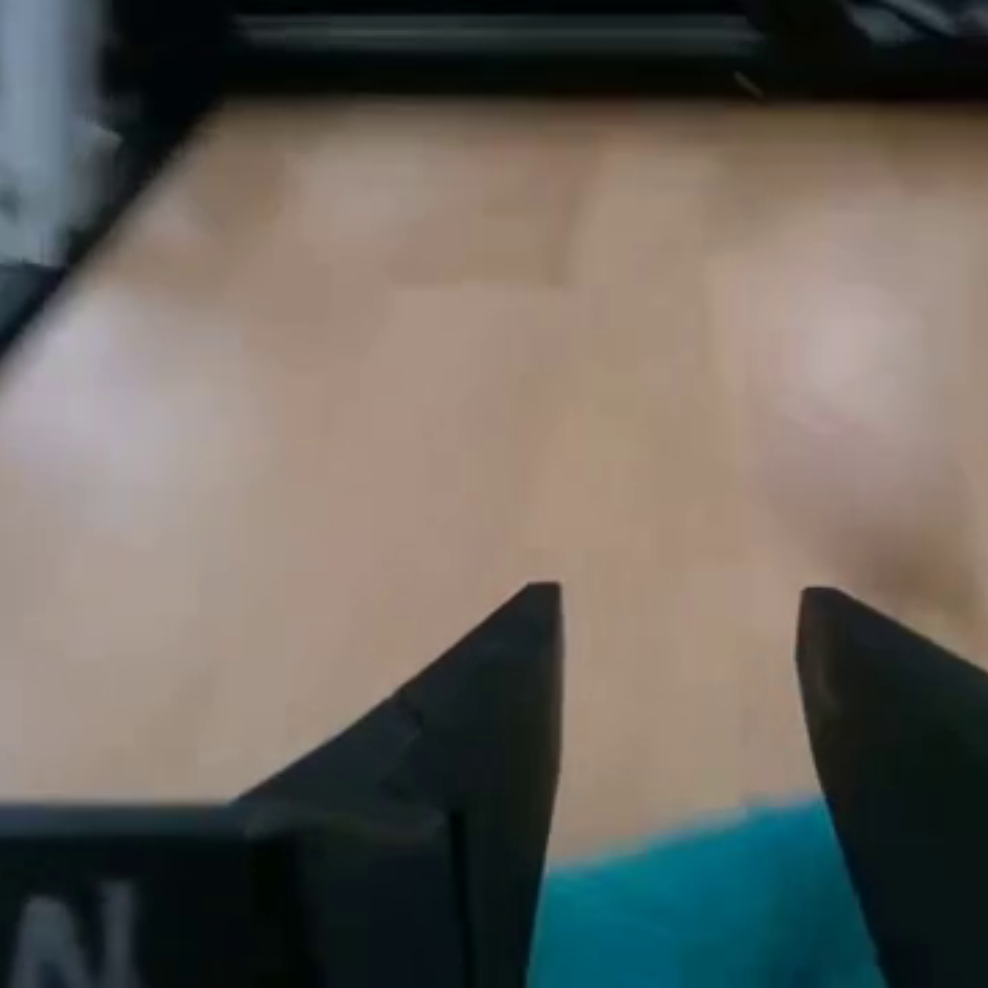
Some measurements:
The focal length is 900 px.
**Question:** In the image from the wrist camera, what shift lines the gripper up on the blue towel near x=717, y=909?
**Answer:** Right by 0.007 m, down by 0.048 m.

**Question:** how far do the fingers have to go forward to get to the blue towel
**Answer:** Around 0.005 m.

